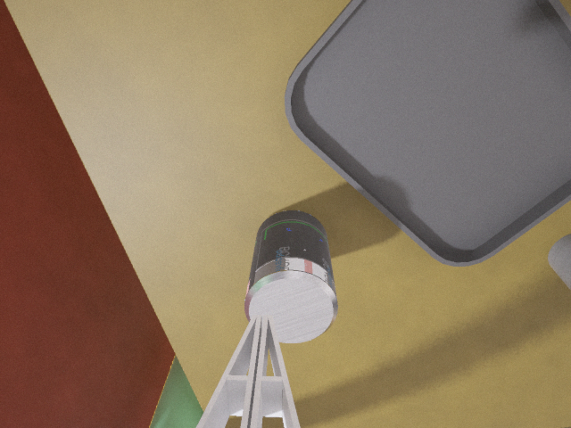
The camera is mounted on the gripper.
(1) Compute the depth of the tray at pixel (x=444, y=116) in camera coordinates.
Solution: around 32.3 centimeters
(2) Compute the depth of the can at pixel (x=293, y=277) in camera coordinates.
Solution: around 27.4 centimeters
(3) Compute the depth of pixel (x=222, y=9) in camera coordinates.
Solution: around 29.2 centimeters
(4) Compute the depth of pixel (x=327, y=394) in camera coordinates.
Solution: around 49.5 centimeters
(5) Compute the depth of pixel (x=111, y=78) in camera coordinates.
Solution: around 31.8 centimeters
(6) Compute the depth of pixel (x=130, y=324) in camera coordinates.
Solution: around 67.4 centimeters
